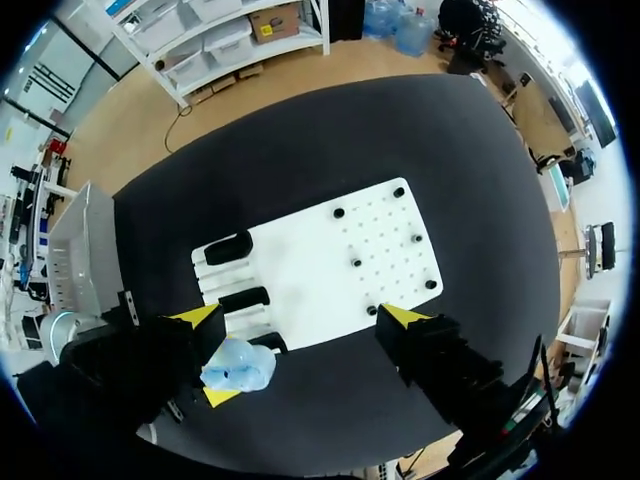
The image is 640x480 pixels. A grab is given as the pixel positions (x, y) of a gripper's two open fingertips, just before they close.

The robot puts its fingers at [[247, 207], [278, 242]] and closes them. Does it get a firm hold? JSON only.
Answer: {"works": false, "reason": "slips"}

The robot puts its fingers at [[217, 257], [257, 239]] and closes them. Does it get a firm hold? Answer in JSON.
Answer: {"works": false, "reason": "finger_hits_object"}

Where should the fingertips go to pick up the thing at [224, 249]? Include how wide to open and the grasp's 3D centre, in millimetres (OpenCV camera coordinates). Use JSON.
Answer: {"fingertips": [[228, 231], [240, 269]], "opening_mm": 48, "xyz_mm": [-87, 20, 241]}

